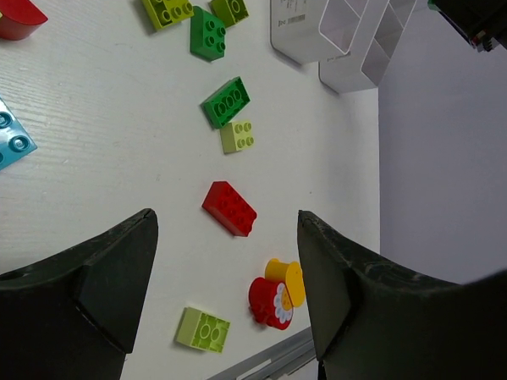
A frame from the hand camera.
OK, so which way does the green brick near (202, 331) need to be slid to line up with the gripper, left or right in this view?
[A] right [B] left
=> [A]
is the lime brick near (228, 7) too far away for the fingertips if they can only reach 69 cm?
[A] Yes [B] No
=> [B]
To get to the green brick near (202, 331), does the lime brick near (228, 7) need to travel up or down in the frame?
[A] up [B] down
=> [B]
